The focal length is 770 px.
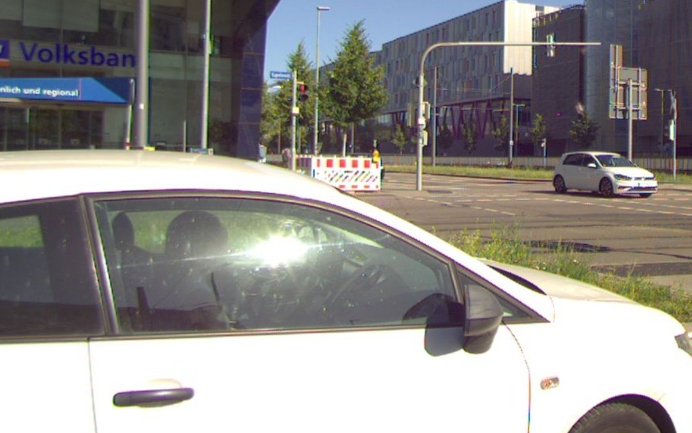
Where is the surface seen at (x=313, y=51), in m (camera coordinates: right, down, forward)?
(-1.60, -8.38, 41.02)

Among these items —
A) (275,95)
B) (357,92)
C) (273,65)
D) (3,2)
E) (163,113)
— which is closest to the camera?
(273,65)

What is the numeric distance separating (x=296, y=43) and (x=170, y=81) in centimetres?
934

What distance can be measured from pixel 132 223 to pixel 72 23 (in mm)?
33063

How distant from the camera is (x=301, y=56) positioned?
150ft

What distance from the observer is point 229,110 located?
34893mm

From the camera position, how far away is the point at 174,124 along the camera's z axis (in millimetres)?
39120

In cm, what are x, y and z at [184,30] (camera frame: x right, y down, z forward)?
(-669, -765, 3412)

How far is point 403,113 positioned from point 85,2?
14414 millimetres

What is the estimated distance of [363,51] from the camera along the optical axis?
121 feet

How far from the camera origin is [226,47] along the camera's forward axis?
1363 inches

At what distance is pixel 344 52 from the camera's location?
118 feet

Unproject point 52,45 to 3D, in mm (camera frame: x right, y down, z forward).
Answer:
(-11305, -6634, 32746)

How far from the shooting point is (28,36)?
3241cm

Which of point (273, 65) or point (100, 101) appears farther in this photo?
point (100, 101)

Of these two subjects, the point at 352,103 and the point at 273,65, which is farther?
the point at 352,103

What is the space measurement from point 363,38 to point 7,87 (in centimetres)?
1474

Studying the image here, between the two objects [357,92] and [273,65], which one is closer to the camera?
[273,65]

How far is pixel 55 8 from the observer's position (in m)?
32.8

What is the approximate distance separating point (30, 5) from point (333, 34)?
12.4 metres

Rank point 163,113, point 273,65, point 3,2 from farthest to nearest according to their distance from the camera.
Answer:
point 163,113 > point 3,2 > point 273,65

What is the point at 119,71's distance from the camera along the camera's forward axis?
31.3 meters

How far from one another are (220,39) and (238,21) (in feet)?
22.4
